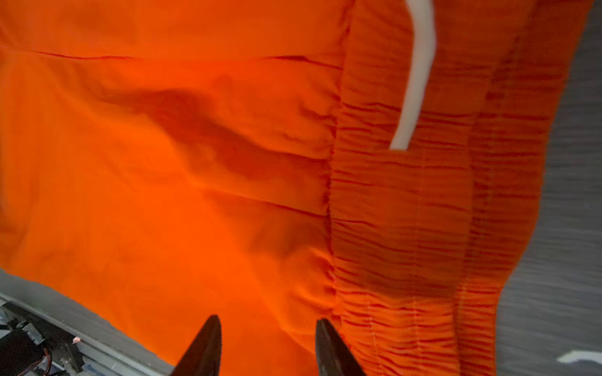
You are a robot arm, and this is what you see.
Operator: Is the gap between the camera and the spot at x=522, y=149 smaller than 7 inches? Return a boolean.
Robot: True
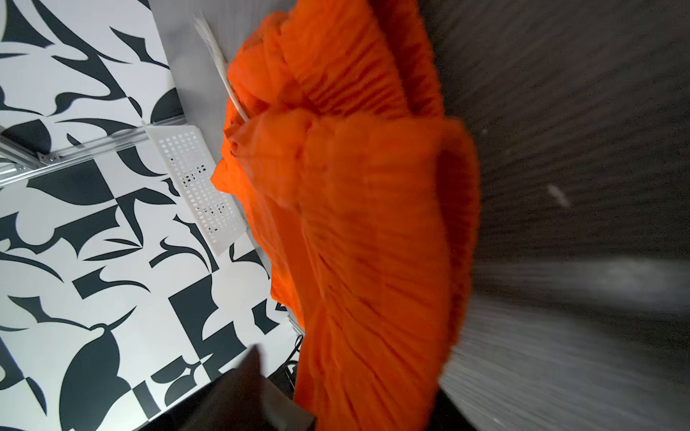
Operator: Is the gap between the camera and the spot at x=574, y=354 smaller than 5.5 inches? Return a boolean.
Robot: True
